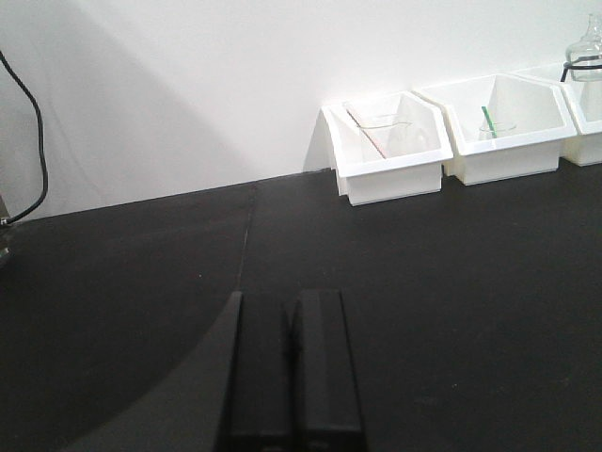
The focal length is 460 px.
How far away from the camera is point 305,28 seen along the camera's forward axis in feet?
2.56

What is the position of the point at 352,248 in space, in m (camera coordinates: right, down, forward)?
(0.073, 0.050, 0.550)

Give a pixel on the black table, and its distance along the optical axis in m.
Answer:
[451,312], 0.407 m

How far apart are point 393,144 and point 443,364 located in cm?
47.6

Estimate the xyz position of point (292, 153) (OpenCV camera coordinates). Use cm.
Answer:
(0.3, -9.8, 85.6)

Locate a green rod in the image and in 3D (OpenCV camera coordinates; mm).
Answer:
(489, 122), at (346, -145, 815)

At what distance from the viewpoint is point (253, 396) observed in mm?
82

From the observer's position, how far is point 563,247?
0.47 metres

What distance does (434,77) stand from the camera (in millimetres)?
814

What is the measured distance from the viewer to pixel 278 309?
4.22 inches

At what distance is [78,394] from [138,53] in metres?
0.58

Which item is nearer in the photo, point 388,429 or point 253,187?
point 388,429

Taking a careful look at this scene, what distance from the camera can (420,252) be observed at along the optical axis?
51.1 centimetres

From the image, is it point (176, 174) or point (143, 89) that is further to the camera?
point (176, 174)

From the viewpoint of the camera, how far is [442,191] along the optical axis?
0.65 metres

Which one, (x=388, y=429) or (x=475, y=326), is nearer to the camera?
(x=388, y=429)

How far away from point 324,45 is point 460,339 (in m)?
0.57

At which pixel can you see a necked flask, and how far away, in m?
(585, 52), 0.653 m

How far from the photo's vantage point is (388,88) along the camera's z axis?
818mm

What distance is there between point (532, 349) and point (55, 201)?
82.5 centimetres
